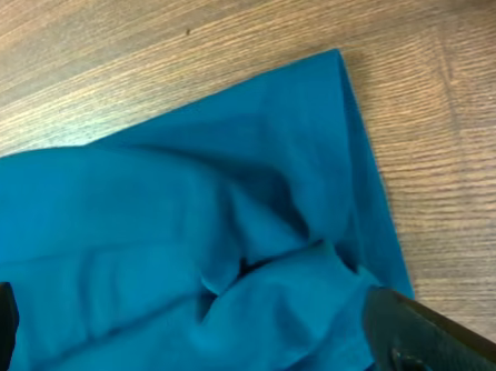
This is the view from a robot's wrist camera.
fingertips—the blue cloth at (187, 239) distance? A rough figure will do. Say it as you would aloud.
Thirteen centimetres.

